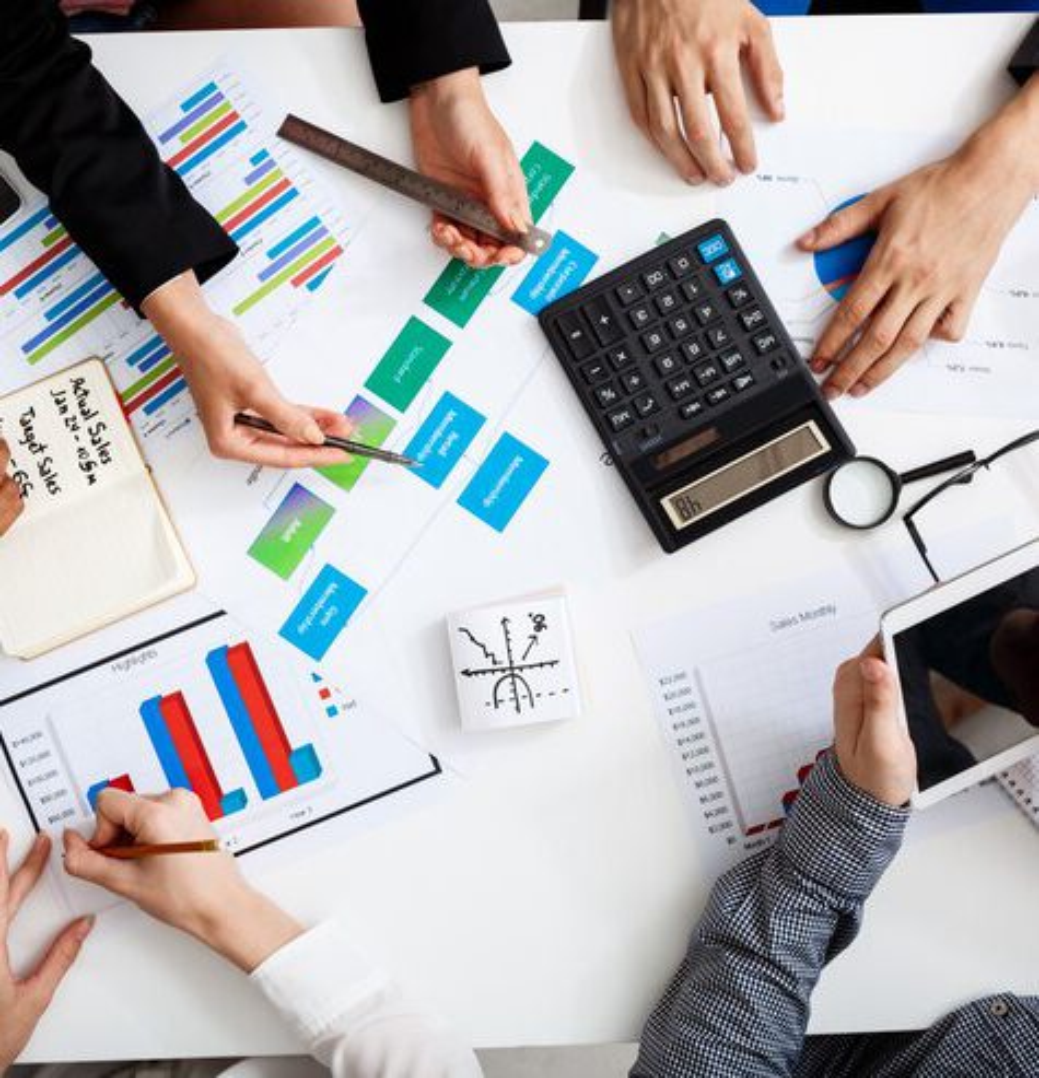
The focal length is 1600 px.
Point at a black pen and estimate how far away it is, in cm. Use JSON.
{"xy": [333, 442], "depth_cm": 118.1}
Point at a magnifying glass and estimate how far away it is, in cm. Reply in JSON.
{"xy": [876, 488], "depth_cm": 117.6}
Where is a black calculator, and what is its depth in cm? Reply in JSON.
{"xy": [694, 383], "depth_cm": 117.4}
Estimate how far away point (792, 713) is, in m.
1.176
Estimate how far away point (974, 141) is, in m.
1.182
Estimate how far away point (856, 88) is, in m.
1.204
